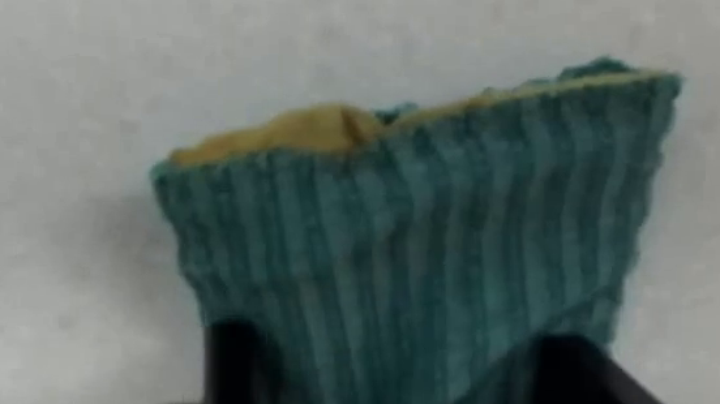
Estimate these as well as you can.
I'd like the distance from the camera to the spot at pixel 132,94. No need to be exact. About 7 in
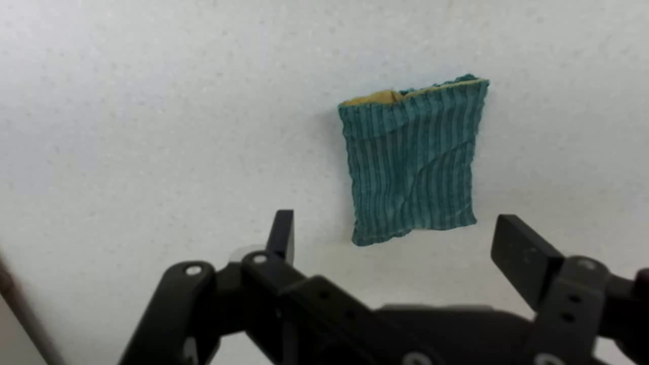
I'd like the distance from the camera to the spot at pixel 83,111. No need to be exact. About 10 in
